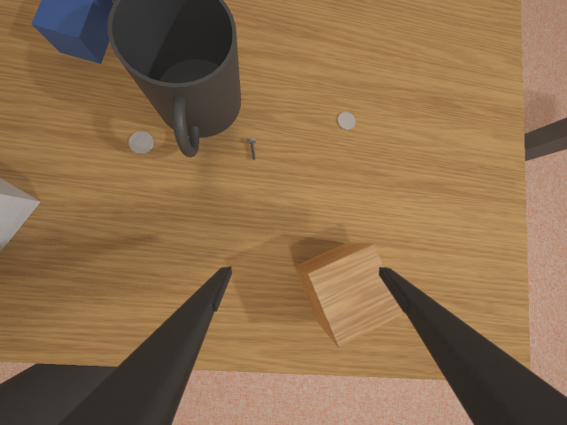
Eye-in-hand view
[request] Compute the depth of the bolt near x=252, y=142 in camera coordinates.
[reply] 267 mm
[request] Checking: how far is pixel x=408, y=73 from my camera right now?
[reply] 310 mm
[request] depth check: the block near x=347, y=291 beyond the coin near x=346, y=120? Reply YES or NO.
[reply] NO
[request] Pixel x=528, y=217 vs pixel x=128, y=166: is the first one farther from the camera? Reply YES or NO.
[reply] YES
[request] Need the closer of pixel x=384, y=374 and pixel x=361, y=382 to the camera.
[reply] pixel x=384, y=374
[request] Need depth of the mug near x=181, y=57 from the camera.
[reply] 264 mm
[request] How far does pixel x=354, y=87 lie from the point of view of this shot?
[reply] 298 mm
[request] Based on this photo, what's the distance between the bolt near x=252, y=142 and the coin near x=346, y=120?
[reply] 115 mm
